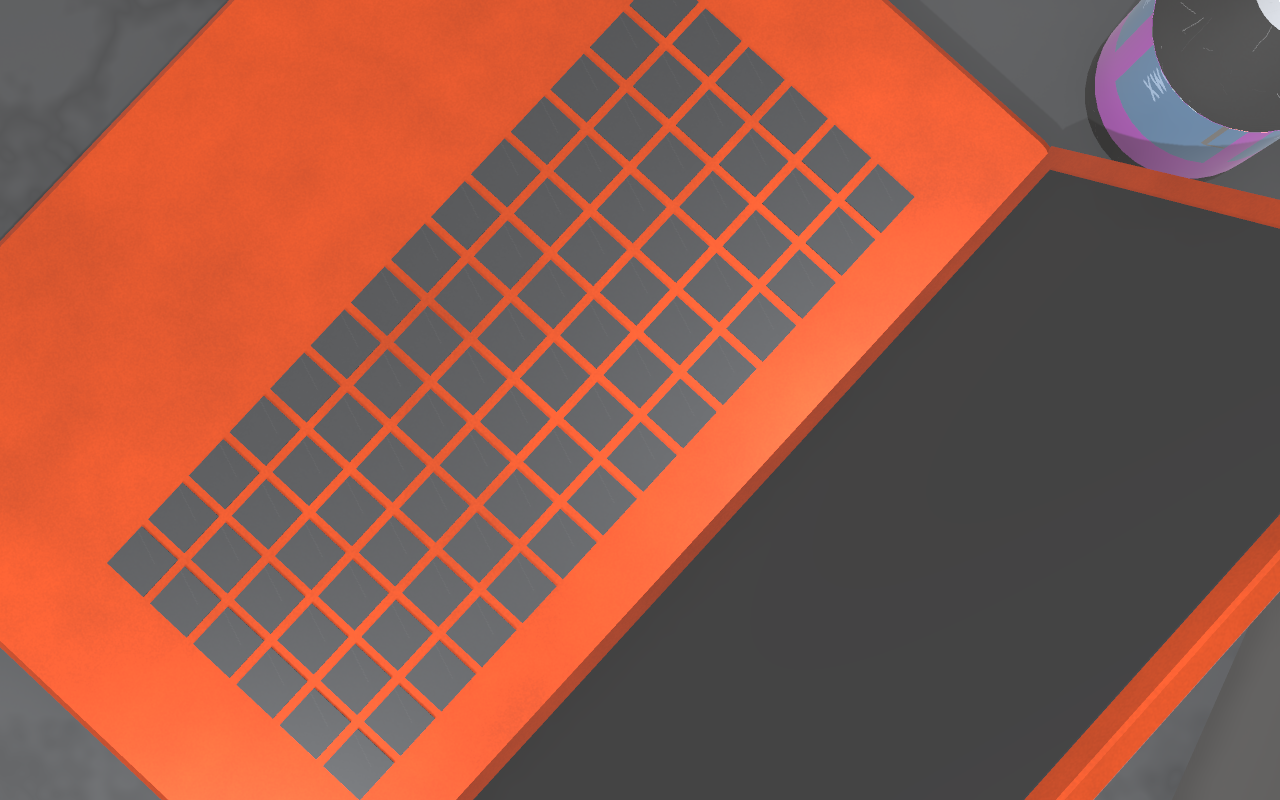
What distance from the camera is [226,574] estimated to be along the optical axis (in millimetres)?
641

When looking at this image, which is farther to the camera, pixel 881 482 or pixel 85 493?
pixel 85 493

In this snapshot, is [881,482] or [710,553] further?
[710,553]

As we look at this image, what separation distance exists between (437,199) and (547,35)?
65 mm

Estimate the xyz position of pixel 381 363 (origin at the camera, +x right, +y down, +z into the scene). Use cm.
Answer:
(-8.3, -1.2, 64.6)

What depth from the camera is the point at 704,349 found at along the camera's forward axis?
64.7 centimetres

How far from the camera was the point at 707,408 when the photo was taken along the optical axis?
64.5cm

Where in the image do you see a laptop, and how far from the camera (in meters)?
[624,416], 0.644 meters

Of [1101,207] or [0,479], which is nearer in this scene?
[1101,207]

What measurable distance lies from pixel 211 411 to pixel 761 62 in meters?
0.211

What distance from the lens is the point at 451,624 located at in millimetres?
641

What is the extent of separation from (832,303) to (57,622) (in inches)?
10.59

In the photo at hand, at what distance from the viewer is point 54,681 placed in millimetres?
639

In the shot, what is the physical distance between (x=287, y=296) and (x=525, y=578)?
0.119 metres

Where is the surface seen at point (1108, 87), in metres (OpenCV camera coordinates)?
(0.148, -0.099, 0.633)

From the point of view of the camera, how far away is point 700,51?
65.3 cm

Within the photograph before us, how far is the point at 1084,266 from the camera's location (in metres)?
0.589

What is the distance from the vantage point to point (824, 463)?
0.617 meters
